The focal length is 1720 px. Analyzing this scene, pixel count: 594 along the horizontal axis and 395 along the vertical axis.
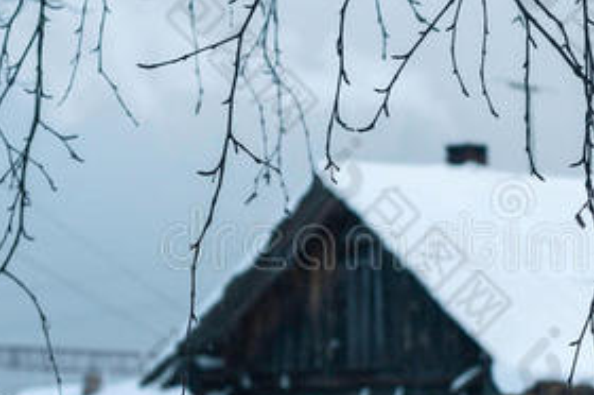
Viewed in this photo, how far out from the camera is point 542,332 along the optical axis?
1816 centimetres

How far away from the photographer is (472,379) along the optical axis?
18.2m

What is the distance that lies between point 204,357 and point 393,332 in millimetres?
2828

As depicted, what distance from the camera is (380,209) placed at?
63.1 feet

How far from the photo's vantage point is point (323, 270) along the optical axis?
1998cm

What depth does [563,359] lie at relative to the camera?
17.8 metres

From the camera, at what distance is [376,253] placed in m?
19.4

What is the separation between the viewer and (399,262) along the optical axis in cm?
1880

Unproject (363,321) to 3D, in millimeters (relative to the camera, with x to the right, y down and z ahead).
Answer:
(759, 1413, 19582)

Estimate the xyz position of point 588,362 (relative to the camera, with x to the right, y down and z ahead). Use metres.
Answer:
(2.99, 1.69, 17.54)

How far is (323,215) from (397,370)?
1.93 metres

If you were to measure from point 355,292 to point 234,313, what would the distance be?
1621mm

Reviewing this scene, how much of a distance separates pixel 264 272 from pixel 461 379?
115 inches

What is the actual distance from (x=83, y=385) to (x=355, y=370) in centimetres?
3760

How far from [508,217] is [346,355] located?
2.64 meters

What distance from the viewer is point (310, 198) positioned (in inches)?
747

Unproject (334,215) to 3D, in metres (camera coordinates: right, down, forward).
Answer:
(0.42, 0.21, 19.73)

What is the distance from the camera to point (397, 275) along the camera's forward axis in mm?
19269
